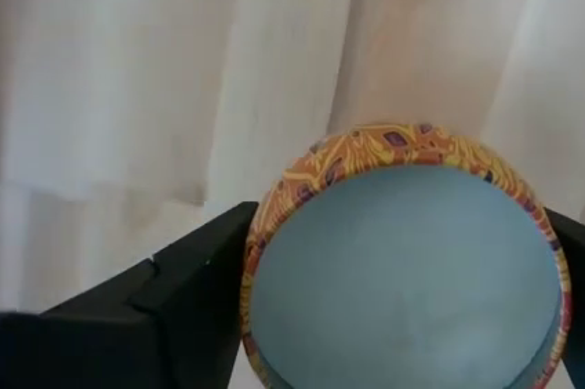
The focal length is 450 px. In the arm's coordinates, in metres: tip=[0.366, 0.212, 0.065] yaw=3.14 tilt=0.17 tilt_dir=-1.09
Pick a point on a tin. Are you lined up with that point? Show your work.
Tin: at (406, 264)
Going straight down, the gripper lands at: (393, 223)
Error right in the picture ≈ 0.002 m
Error up in the picture ≈ 0.002 m
Picture right, in the arm's axes = (cos(yaw), sin(yaw)) = (cos(3.14), sin(3.14)) = (-1.000, 0.002)
Picture up, in the arm's axes = (-sin(yaw), cos(yaw)) = (-0.002, -1.000)
Move = error right · picture right + error up · picture up = 0.002 · (-1.000, 0.002) + 0.002 · (-0.002, -1.000) = (-0.002, -0.002) m
Goal = tip + move = (0.366, 0.212) + (-0.002, -0.002) = (0.364, 0.210) m
Distance to move = √((-0.002)² + (-0.002)²) = 0.003 m
Lined up (within 0.02 m)? 0.003 < 0.02, so yes
